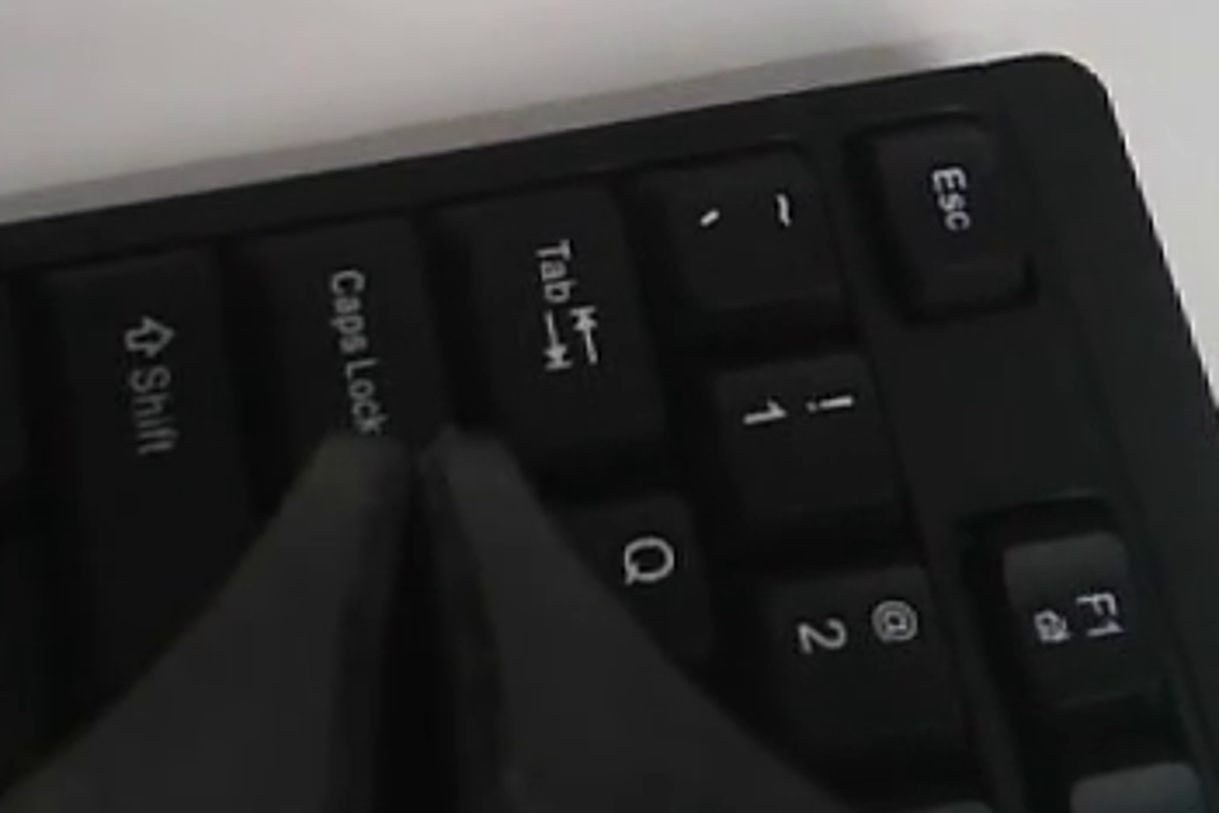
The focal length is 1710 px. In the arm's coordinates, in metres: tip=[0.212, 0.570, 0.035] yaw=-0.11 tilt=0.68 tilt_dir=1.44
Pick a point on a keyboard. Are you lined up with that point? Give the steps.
Keyboard: pixel (835, 363)
Spot straight below the gripper: (387, 677)
Offset right in the picture ≈ 0.039 m
Offset up in the picture ≈ 0.027 m
Picture right, in the arm's axes = (cos(yaw), sin(yaw)) = (cos(-0.11), sin(-0.11)) = (0.994, -0.110)
Picture up, in the arm's axes = (-sin(yaw), cos(yaw)) = (0.110, 0.994)
Move = offset right × picture right + offset up × picture up = 0.039 × (0.994, -0.110) + 0.027 × (0.110, 0.994) = (0.042, 0.023) m
Goal = tip + move = (0.212, 0.570) + (0.042, 0.023) = (0.254, 0.593) m
Distance to move = √(0.042² + 0.023²) = 0.048 m
Lined up (within 0.02 m)? 0.048 ≥ 0.02, so no
